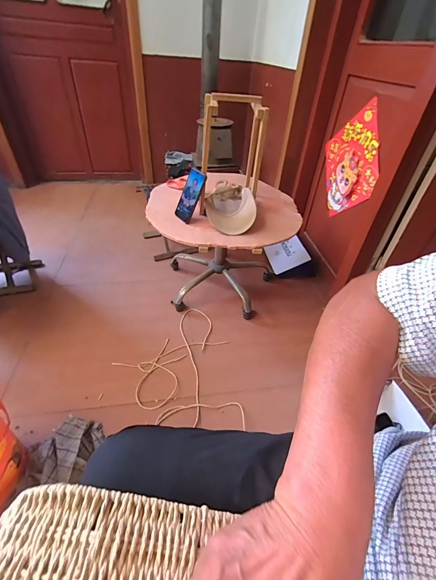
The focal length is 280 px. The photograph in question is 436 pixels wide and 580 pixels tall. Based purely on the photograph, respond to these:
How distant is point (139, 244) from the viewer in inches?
60.29

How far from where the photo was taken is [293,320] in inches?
46.39

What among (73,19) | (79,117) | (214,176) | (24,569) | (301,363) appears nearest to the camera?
(24,569)

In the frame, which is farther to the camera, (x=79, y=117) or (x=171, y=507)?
(x=79, y=117)

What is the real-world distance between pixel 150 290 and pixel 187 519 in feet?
3.413

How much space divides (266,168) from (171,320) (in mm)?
1242

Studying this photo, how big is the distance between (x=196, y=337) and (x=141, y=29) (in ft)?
5.276

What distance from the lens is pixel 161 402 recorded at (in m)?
0.877

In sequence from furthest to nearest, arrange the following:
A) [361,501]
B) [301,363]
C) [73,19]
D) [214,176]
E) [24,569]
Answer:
[73,19]
[214,176]
[301,363]
[24,569]
[361,501]

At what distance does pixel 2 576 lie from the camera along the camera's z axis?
0.737 feet

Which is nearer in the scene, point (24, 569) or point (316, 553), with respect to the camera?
point (316, 553)

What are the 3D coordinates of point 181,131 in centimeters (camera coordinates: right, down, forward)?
(-23.0, -100.5, 176.8)

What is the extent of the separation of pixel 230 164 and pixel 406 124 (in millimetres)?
845

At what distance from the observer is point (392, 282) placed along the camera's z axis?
0.289m

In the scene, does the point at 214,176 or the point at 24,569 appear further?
the point at 214,176

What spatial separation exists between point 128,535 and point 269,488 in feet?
0.530

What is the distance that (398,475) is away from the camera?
0.328 meters

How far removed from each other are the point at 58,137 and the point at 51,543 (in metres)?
2.227

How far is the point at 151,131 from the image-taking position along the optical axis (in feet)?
5.966

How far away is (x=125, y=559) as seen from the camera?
0.767 ft

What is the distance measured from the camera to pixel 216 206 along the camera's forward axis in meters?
0.972

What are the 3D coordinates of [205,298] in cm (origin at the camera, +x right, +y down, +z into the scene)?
(-5.5, 3.8, 123.5)

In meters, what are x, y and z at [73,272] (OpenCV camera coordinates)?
(-0.674, -0.081, 1.309)
